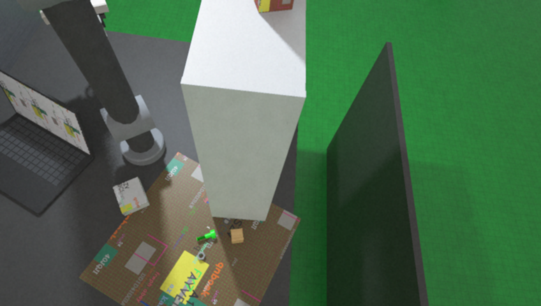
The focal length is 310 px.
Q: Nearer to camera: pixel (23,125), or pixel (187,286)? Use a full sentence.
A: Of the two, pixel (23,125) and pixel (187,286), the one nearest the camera is pixel (187,286).
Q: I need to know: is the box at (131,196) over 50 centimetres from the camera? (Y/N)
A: Y
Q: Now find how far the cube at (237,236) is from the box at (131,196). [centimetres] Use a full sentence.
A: The distance from the box at (131,196) to the cube at (237,236) is 31.8 centimetres.
